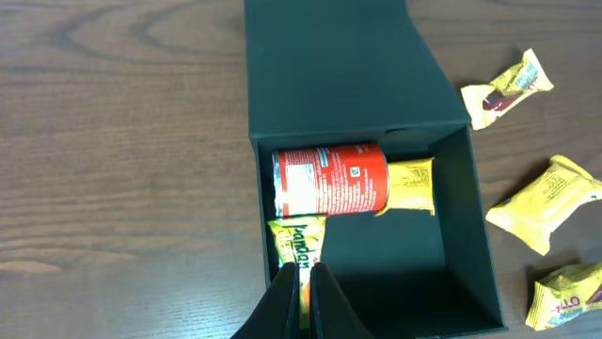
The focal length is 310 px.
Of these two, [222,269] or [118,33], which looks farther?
[118,33]

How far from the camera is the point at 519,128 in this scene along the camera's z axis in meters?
0.367

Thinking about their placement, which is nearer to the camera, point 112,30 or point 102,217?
point 102,217

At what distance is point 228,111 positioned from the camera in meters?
0.341

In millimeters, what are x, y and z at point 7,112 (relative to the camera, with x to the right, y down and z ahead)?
(-314, -61, 321)

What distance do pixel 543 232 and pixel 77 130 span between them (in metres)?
0.503

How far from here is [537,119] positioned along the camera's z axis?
1.218 feet

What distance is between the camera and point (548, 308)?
0.310 m

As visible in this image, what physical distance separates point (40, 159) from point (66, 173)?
31 mm

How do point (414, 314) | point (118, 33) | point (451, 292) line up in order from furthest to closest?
point (118, 33)
point (451, 292)
point (414, 314)

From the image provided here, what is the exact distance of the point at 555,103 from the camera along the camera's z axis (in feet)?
1.235

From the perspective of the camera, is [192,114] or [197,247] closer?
[197,247]

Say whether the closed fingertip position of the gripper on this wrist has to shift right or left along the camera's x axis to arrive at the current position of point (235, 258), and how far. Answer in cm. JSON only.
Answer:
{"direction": "left", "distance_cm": 6.9}

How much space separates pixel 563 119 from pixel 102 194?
0.542 meters

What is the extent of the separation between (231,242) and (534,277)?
0.339 metres

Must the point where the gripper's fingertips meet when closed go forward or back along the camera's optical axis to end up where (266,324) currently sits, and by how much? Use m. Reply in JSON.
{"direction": "back", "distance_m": 0.037}

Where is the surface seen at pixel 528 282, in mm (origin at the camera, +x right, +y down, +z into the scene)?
(252, 125, 338)

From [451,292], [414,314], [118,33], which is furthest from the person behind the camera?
[118,33]

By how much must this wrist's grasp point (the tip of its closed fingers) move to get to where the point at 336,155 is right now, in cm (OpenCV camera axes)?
(3.1, -4.6, 17.9)

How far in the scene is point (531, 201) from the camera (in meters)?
0.327

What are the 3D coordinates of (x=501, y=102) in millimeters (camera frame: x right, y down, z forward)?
(222, -76, 339)

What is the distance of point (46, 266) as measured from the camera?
30.1cm

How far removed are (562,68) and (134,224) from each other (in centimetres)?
54.3

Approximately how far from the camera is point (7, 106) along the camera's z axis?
1.057ft

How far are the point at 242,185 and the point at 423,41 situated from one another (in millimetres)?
259

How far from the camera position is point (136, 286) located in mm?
305

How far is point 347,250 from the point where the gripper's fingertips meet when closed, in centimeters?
24.2
